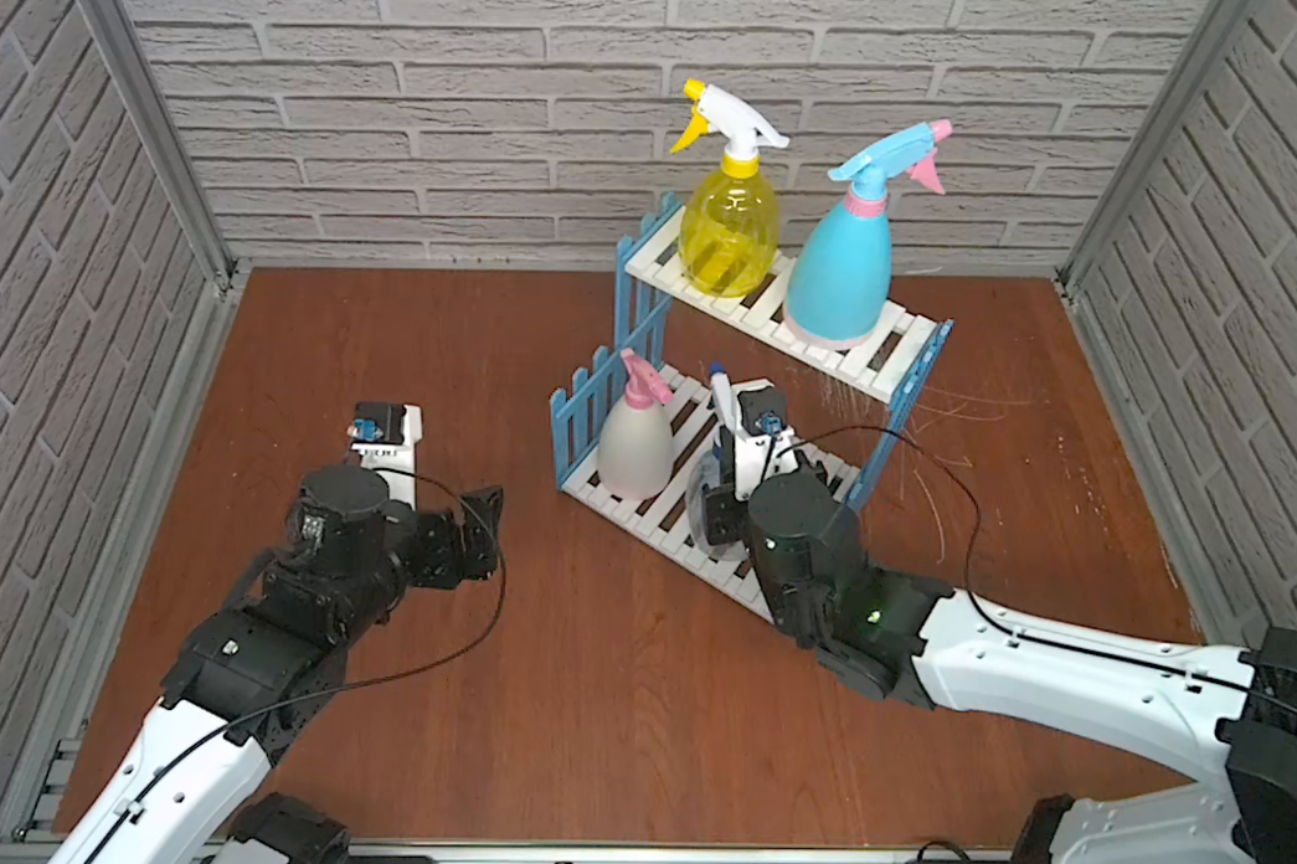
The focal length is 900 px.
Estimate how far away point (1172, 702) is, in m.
0.47
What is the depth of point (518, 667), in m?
0.89
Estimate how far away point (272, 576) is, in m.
0.56
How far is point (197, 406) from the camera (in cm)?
110.6
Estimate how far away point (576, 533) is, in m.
0.97
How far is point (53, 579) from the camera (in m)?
0.91
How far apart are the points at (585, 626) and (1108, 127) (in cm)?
85.6
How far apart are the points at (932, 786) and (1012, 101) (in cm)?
76.0
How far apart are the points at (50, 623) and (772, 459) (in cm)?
74.7
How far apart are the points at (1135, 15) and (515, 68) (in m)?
0.68
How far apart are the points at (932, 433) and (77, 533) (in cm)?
96.1
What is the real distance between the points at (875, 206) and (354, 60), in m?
0.64
